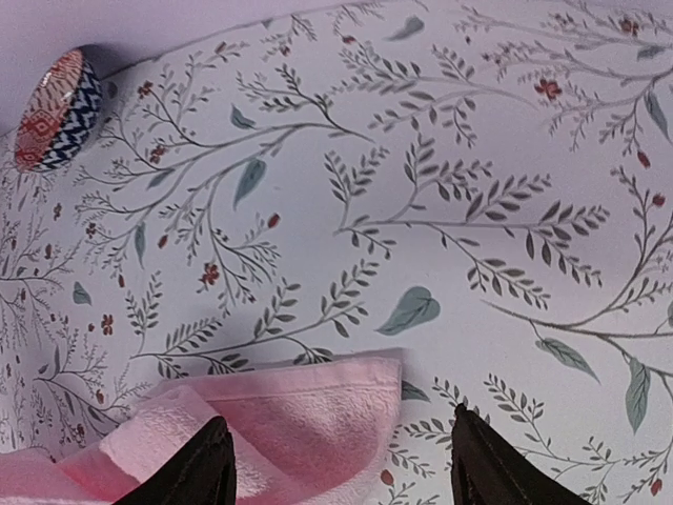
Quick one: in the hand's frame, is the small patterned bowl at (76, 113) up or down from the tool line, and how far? up 9.3 centimeters
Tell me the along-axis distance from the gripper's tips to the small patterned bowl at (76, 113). roughly 17.4 centimeters
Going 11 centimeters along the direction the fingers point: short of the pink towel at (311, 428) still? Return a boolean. false
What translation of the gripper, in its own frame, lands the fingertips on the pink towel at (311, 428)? left 1.5 centimeters, down 6.8 centimeters, forward 5.2 centimeters
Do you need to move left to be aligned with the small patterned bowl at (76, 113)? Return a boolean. true
